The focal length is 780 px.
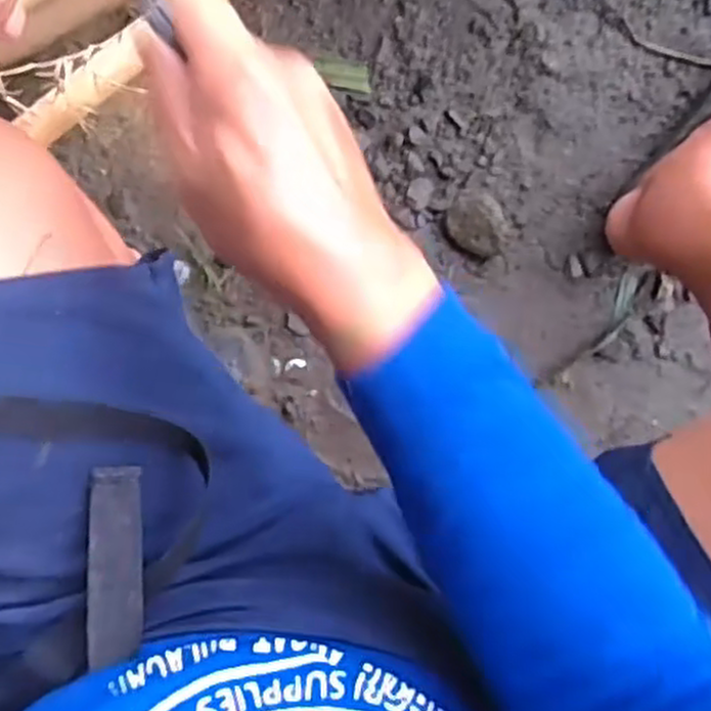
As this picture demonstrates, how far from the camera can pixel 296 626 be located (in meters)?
0.37

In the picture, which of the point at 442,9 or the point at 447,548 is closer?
the point at 447,548

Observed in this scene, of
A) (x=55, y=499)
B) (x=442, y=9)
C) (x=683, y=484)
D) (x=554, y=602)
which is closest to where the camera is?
(x=554, y=602)

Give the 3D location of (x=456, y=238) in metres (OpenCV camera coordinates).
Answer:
(0.097, -0.114, 0.741)

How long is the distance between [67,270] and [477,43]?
499 millimetres

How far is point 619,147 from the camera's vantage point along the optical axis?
29.12 inches

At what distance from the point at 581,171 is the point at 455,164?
0.12 metres

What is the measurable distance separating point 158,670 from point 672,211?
51.4 cm

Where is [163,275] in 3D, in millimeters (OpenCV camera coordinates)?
(-114, -49, 460)

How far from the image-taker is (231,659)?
1.153 ft

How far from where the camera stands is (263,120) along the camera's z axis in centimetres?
29.2

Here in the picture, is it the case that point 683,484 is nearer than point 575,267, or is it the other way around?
point 683,484

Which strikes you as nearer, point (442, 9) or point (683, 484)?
point (683, 484)

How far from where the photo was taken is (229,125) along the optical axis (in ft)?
0.95

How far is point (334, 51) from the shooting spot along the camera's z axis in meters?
0.73

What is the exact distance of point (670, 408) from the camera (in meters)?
0.78

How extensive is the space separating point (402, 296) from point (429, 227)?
1.520 feet

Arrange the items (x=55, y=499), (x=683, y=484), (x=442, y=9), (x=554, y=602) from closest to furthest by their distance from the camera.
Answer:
(x=554, y=602) → (x=55, y=499) → (x=683, y=484) → (x=442, y=9)

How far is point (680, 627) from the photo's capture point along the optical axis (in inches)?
12.57

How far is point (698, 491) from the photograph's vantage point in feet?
1.38

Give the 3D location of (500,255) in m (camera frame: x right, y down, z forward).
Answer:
(0.141, -0.099, 0.750)

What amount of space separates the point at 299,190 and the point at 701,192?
442 millimetres

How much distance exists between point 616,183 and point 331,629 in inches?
21.23
